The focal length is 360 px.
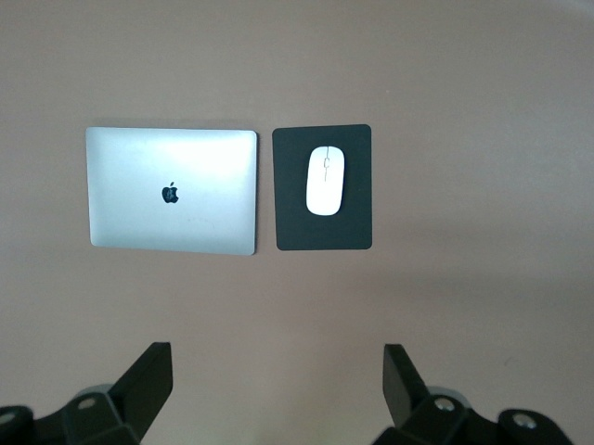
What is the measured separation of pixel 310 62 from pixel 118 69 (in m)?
0.329

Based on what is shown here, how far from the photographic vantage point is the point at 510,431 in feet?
0.304

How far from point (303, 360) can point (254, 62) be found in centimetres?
52.5

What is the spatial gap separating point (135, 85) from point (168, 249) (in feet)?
0.947

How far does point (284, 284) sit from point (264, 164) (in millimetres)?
211

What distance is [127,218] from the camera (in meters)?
0.640

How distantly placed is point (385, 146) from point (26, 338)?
0.766 meters

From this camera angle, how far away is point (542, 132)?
0.570 m

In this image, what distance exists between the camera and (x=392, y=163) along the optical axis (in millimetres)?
595

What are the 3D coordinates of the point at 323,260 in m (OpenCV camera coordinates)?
(0.041, 0.058, 0.626)

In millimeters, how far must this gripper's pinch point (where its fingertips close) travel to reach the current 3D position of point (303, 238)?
460

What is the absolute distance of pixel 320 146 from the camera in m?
0.596

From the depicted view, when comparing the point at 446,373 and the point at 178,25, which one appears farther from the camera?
the point at 446,373

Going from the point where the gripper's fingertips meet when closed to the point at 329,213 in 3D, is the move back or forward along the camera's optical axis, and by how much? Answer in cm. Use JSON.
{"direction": "forward", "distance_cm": 43.7}

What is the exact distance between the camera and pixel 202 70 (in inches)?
23.59

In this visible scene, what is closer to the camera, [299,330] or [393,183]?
[393,183]

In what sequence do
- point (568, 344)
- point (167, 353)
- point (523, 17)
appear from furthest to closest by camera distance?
point (568, 344) → point (523, 17) → point (167, 353)

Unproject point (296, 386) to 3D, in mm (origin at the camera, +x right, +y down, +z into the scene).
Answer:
(-6, 295, 662)

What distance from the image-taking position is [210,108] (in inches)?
23.87

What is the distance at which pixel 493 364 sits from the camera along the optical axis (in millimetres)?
626

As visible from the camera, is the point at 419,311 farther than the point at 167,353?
Yes

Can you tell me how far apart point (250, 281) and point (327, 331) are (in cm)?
16.4

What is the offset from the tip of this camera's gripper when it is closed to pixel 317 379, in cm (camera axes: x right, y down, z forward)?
(4.3, 21.9, 49.2)

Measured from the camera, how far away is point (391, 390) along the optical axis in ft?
0.462

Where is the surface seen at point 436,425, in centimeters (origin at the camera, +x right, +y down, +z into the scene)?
(3.7, 5.4, 9.6)

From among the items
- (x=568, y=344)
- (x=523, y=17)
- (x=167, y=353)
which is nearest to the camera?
(x=167, y=353)

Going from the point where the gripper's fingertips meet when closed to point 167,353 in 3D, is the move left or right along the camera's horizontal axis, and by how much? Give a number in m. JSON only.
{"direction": "left", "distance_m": 0.045}
